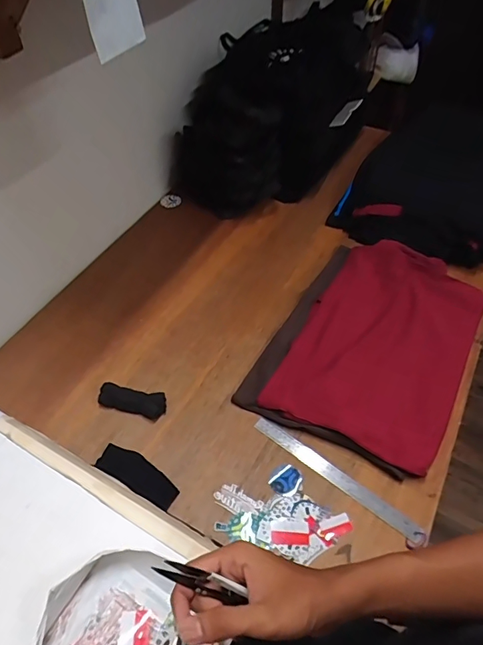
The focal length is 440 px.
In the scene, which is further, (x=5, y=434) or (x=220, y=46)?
(x=220, y=46)

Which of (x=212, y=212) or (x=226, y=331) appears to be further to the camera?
(x=212, y=212)

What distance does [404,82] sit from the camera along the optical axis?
2.042 m

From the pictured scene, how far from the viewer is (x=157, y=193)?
127.5 cm

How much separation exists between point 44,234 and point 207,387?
0.606 meters

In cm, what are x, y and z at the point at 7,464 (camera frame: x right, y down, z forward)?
(-32.5, 19.6, 59.2)

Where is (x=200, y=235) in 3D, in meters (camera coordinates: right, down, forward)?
(-0.111, -0.227, 1.188)

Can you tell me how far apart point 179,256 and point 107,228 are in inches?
8.67

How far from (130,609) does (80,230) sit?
3.089 ft

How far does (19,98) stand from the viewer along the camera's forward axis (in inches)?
37.16

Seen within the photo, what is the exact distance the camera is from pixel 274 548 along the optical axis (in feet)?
2.246

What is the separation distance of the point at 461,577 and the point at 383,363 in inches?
22.59

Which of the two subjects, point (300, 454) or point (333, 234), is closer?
point (300, 454)

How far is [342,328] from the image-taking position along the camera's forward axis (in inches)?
37.62

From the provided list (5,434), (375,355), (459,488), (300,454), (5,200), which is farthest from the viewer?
(459,488)

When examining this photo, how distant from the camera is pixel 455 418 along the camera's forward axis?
0.857 metres

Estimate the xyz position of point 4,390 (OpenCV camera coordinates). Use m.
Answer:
(-0.483, 0.138, 0.879)

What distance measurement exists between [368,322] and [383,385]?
151 mm

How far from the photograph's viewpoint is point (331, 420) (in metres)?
0.790

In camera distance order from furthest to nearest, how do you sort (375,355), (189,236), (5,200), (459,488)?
(459,488) → (189,236) → (5,200) → (375,355)

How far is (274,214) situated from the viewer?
4.084ft

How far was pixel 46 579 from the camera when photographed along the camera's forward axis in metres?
0.505

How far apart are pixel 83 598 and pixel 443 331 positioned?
0.860 meters
